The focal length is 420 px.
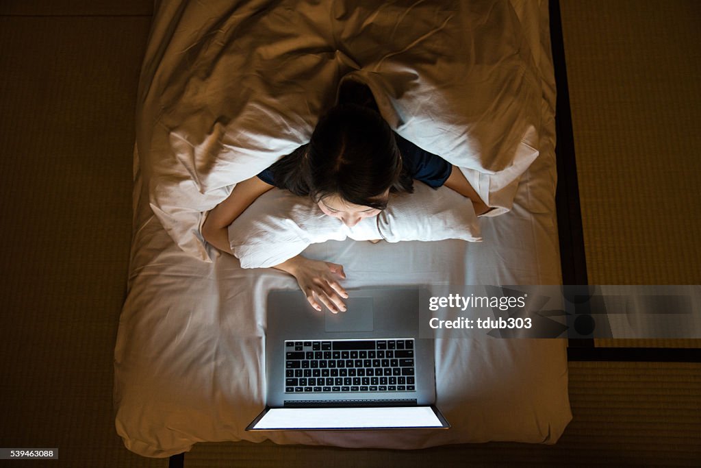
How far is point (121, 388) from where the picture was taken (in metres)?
1.07

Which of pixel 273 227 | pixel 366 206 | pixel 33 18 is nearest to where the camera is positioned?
pixel 366 206

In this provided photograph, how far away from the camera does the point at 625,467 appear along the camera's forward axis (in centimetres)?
111

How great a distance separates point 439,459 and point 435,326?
375 millimetres

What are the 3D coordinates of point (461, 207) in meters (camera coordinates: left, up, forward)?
(-0.27, 0.07, 1.02)

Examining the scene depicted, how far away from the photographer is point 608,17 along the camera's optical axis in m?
1.36

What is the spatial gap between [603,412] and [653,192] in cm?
65

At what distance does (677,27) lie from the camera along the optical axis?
1.34 metres

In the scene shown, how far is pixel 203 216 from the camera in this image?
1101 mm

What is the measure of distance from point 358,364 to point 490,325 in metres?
0.35

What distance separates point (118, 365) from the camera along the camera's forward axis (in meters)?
1.09

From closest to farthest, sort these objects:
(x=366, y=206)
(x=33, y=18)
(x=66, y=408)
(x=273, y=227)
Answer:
(x=366, y=206)
(x=273, y=227)
(x=66, y=408)
(x=33, y=18)

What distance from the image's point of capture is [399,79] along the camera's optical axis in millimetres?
816

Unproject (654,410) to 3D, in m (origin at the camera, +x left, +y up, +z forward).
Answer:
(-0.82, -0.48, 1.14)

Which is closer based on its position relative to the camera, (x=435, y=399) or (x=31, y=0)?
(x=435, y=399)

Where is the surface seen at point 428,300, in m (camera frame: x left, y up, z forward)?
(-0.20, -0.17, 1.09)

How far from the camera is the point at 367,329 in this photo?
1076 mm

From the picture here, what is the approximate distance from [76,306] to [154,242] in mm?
370

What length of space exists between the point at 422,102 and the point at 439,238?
383mm

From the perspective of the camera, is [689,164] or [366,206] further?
[689,164]

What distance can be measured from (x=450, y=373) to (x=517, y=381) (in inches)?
6.5

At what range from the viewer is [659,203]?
1.24 m

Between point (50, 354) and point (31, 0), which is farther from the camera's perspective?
point (31, 0)
